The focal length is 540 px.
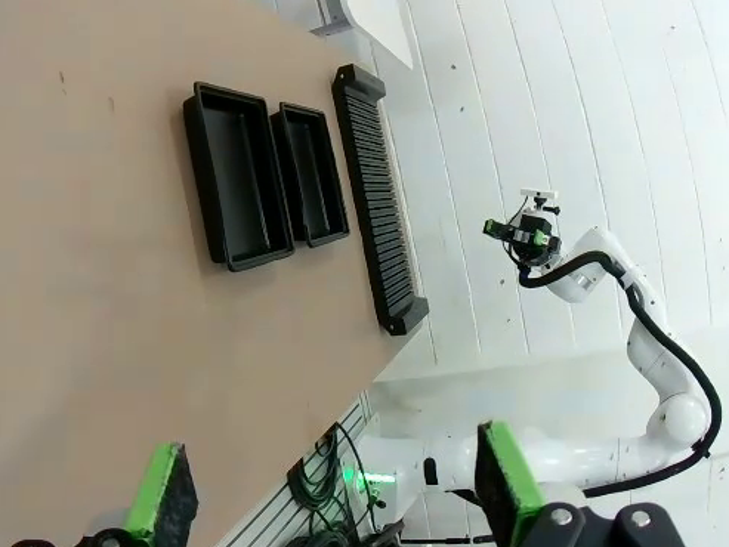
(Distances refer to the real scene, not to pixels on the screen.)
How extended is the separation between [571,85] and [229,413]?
179.4 cm

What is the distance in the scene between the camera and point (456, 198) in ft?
6.721

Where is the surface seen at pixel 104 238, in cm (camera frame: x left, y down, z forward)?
(20.2, -2.7, 38.3)

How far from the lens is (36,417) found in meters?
0.297

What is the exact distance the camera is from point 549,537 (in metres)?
0.094

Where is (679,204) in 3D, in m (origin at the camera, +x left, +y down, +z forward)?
(-1.168, -0.256, 1.738)

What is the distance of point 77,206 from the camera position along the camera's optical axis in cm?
35.9

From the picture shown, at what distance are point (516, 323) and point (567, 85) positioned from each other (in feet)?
3.074

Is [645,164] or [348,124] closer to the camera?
[348,124]

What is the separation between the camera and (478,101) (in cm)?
194.7

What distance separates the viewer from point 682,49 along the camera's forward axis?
1.620 metres

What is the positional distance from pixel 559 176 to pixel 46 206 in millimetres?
1860

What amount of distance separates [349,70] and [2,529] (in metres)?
0.822

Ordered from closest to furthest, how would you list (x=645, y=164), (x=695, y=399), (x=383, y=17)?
(x=695, y=399) < (x=383, y=17) < (x=645, y=164)

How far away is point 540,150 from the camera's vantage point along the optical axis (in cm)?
190.2

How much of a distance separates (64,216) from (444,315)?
6.201 feet

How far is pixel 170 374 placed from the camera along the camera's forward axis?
17.01 inches

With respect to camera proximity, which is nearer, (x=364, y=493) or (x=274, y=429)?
(x=274, y=429)

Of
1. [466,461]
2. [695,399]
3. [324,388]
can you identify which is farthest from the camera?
[466,461]

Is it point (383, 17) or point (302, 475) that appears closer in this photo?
point (302, 475)

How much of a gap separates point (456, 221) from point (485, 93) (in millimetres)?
508

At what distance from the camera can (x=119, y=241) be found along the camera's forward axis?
0.397m

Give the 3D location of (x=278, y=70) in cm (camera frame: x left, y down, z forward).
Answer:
(11.9, -28.5, 70.6)
